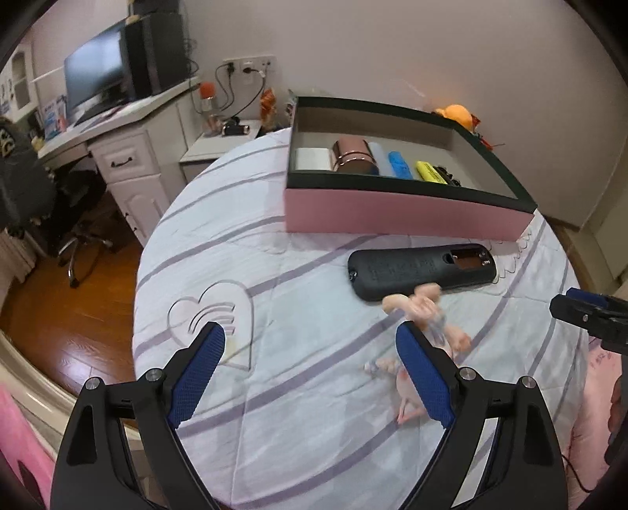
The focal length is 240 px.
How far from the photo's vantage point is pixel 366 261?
0.18 meters

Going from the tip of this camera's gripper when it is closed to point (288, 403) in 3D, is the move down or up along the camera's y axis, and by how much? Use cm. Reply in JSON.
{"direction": "down", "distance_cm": 4.9}

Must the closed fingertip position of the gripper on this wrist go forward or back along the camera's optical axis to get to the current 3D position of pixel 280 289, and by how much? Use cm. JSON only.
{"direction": "forward", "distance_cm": 4.0}

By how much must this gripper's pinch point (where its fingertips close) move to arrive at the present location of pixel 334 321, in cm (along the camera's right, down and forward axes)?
(1.8, 0.7, 2.7)

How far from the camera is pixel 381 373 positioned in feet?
0.44

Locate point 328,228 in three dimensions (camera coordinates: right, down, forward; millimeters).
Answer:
(17, -26, 206)

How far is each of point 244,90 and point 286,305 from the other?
3.800 feet

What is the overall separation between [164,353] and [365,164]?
0.741ft

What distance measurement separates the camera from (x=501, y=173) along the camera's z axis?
232 millimetres

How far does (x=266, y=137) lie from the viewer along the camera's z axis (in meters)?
0.33

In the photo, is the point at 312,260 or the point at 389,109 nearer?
the point at 312,260

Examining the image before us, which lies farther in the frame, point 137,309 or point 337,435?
point 137,309

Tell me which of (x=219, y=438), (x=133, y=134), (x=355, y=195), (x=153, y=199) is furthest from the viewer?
(x=153, y=199)

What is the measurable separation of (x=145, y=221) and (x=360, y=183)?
1.04 metres

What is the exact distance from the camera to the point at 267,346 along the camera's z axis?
14.4 cm

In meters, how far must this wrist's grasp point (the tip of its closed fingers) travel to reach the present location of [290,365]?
0.03

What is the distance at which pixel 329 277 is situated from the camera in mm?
180

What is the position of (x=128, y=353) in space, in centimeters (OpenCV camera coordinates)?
(-75.4, 39.8, 74.4)

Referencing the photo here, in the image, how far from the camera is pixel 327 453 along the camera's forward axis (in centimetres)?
10.3

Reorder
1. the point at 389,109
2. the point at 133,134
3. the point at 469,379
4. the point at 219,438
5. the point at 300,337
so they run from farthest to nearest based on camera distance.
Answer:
the point at 133,134 > the point at 389,109 > the point at 300,337 > the point at 219,438 > the point at 469,379

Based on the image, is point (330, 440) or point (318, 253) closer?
point (330, 440)

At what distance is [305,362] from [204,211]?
169 millimetres

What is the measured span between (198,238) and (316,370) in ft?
0.48

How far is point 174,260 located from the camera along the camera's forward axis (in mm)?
181

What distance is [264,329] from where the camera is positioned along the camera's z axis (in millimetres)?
151

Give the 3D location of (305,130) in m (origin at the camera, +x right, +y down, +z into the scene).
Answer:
(-0.004, -0.199, 0.337)

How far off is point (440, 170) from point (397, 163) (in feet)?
0.22
